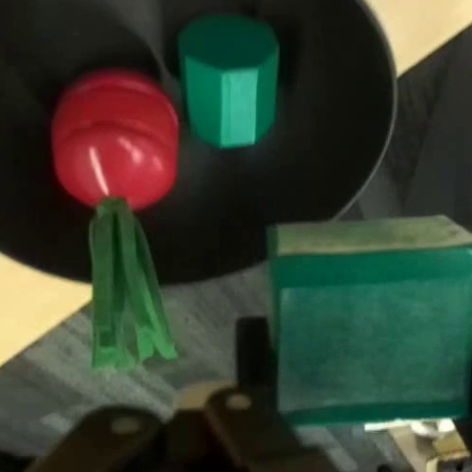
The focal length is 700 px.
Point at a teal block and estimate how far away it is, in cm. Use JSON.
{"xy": [375, 332], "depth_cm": 14.9}
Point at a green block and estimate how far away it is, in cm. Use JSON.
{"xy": [228, 87], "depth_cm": 27.5}
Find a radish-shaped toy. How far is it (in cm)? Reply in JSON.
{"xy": [116, 140], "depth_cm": 27.4}
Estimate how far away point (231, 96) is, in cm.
27.9
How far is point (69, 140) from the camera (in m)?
0.274
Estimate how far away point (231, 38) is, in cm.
27.8
